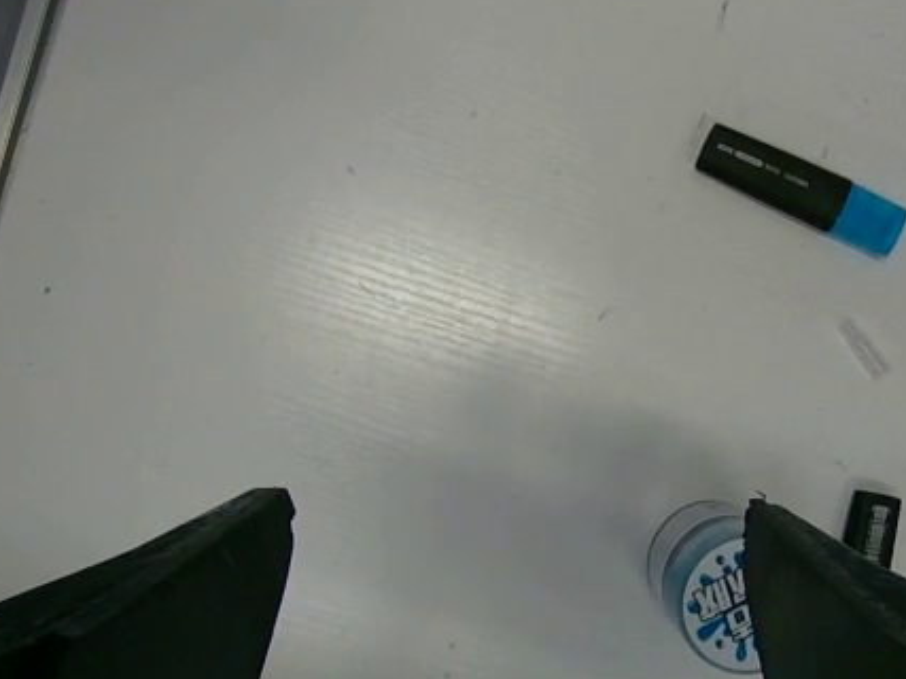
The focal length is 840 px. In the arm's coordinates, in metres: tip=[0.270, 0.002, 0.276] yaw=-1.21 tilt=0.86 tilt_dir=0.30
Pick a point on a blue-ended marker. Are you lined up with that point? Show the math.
Blue-ended marker: at (815, 196)
Where the gripper would land if it went straight down: (495, 439)
Error right in the image: about 0.153 m
Error up in the image: about 0.119 m
Image right, in the arm's axes = (cos(yaw), sin(yaw)) = (cos(-1.21), sin(-1.21)) = (0.353, -0.936)
Image up, in the arm's axes = (-sin(yaw), cos(yaw)) = (0.936, 0.353)
Move = error right * image right + error up * image up = 0.153 * (0.353, -0.936) + 0.119 * (0.936, 0.353) = (0.165, -0.101) m
Goal = tip + move = (0.270, 0.002) + (0.165, -0.101) = (0.435, -0.099) m
Length of the move = sqrt(0.165^2 + (-0.101)^2) = 0.193 m
Lined up (within 0.02 m)? 0.193 >= 0.02, so no
